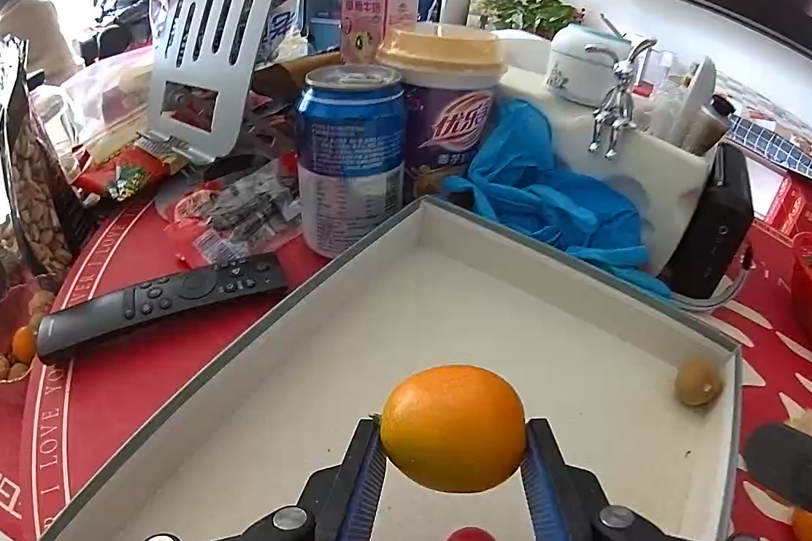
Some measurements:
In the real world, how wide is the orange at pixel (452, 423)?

Around 0.036 metres.

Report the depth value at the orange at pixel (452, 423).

Around 0.101 metres.

